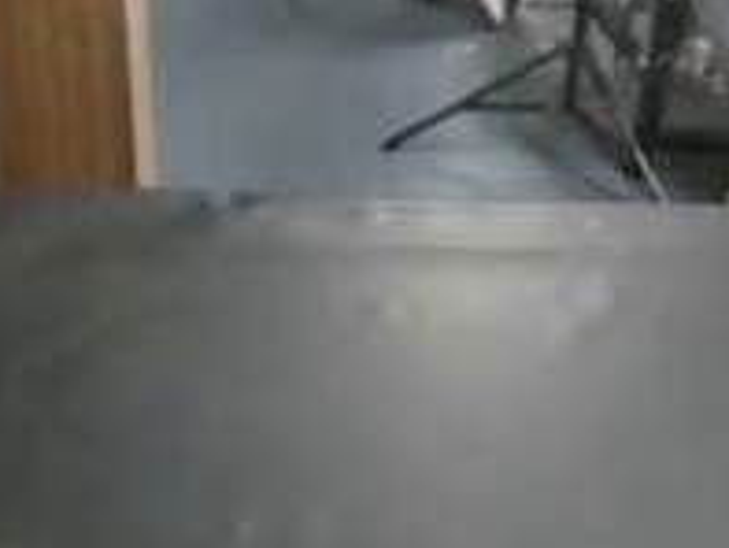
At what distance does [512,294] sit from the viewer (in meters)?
0.52

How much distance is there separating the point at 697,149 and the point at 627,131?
20.6cm

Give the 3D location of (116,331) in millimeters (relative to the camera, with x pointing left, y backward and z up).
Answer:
(97, -475, -23)

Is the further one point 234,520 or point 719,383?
point 719,383

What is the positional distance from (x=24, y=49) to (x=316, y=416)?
76.3 cm

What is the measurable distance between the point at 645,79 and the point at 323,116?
681 millimetres

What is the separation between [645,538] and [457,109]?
2.21 meters

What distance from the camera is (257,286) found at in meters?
0.51

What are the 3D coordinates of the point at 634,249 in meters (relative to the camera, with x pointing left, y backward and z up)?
(-0.124, -0.558, 0.010)

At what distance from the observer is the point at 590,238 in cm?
56.5

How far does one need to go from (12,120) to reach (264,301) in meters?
0.71

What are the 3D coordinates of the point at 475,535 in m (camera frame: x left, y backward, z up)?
(-0.036, -0.391, -0.085)

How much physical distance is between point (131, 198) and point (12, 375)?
14.0 cm

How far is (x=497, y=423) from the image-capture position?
0.44 meters

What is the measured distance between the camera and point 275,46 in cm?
294.9

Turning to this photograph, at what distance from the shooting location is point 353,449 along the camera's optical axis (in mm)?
425

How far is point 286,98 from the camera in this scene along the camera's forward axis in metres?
2.70

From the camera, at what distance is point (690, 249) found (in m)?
0.56

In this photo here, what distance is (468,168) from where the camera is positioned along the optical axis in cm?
242.3
